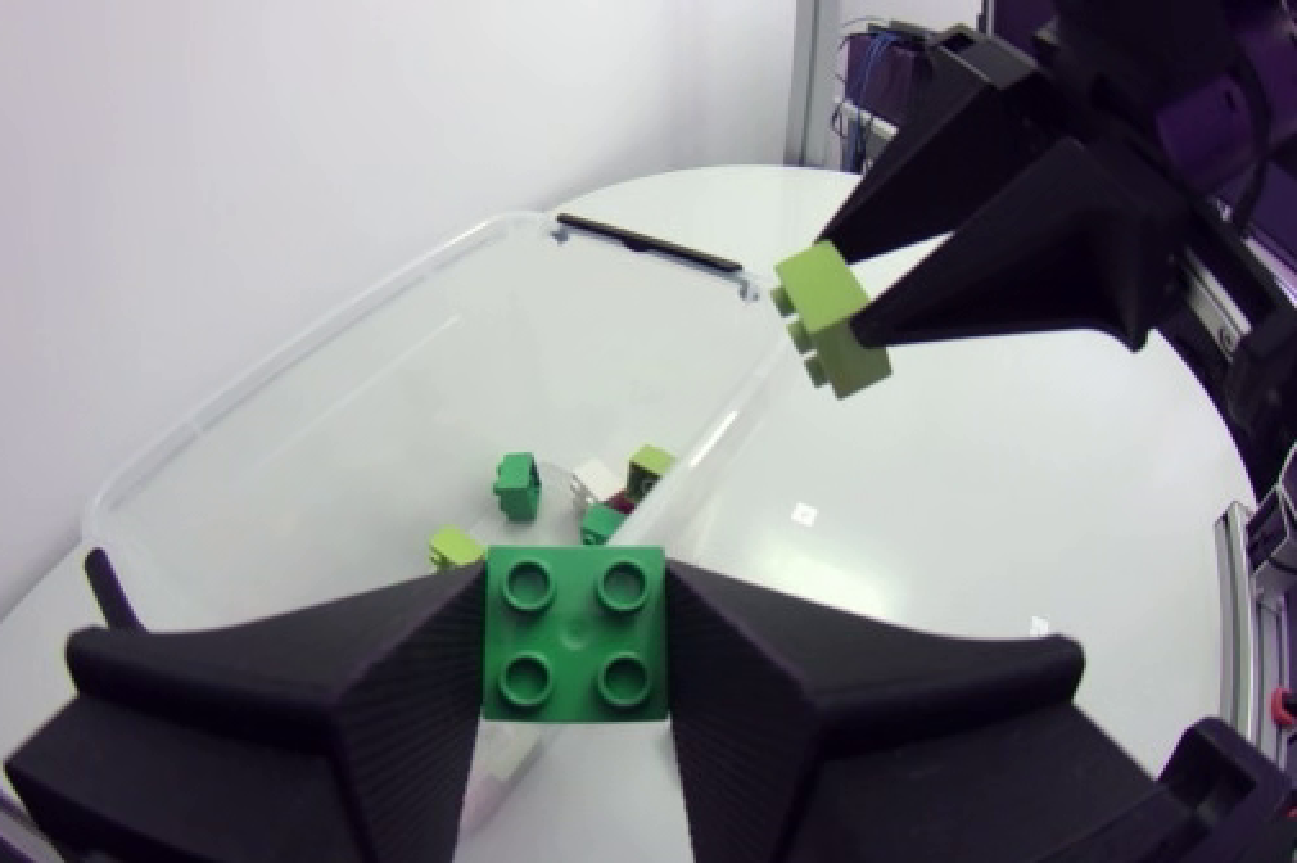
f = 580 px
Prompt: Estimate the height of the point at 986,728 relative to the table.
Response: ~26.7 cm

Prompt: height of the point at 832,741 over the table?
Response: ~26.9 cm

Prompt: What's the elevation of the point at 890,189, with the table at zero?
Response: ~25.8 cm

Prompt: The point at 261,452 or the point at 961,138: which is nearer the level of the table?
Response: the point at 261,452

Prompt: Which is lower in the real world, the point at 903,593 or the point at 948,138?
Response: the point at 903,593

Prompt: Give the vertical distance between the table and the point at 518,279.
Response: ~14.0 cm

